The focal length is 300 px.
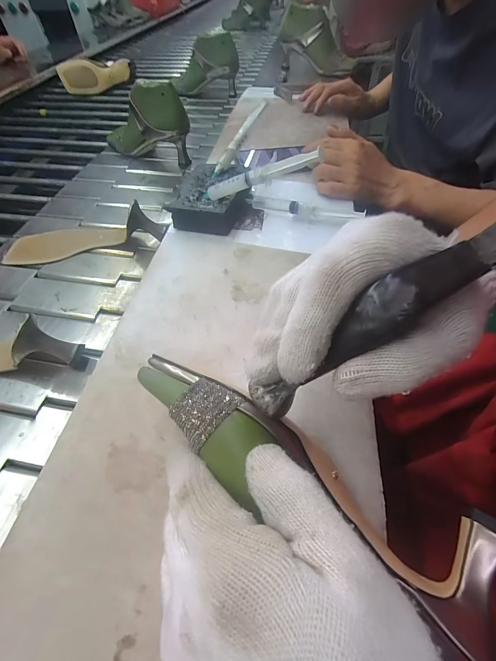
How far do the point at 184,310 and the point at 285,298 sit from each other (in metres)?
0.178

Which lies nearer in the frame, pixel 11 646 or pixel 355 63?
pixel 11 646

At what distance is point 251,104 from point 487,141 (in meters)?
0.501

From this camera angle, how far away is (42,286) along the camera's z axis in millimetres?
425

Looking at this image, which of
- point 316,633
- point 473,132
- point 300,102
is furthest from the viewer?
point 300,102

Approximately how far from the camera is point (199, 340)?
298mm

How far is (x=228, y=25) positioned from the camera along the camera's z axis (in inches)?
67.39

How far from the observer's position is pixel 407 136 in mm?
596

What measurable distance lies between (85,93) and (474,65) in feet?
3.452

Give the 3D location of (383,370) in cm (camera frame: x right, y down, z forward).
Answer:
(6.2, 1.8, 13.9)

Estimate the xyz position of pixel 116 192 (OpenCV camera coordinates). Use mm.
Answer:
(-252, -265, 581)

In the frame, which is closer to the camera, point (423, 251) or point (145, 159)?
point (423, 251)

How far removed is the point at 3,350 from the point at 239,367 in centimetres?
28.3

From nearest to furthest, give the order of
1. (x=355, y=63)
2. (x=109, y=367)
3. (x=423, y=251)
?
(x=423, y=251), (x=109, y=367), (x=355, y=63)

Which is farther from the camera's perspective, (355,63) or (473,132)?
(355,63)

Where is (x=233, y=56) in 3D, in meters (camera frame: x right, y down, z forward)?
(-0.039, -0.766, 0.844)

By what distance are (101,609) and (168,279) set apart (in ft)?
0.932

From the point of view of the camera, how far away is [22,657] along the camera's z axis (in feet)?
0.559

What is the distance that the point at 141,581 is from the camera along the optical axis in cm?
18.9

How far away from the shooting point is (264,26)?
168.1cm

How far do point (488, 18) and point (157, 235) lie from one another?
540 millimetres

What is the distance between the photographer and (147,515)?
211 millimetres

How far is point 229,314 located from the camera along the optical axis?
31.9 centimetres
